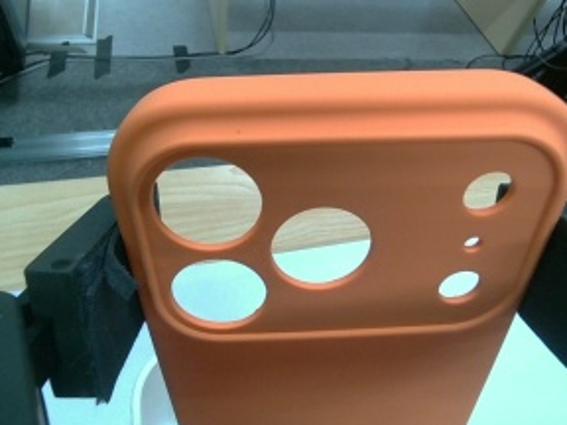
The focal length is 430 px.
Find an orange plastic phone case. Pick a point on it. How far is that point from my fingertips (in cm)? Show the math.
Where the fingertips would meet: pixel (319, 210), depth ≈ 11.2 cm
Orange plastic phone case: pixel (359, 359), depth ≈ 9.0 cm
Ahead = object depth − fingertip depth = 9.0 − 11.2 = -2.2 cm
Right of the fingertips ≈ 0.7 cm
Down from the fingertips ≈ 3.1 cm
Distance = √(ahead² + right² + down²) = √((-2.2)² + 0.7² + 3.1²) = 3.9 cm
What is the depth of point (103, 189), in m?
0.347
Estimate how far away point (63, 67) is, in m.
1.434
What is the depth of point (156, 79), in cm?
145.1
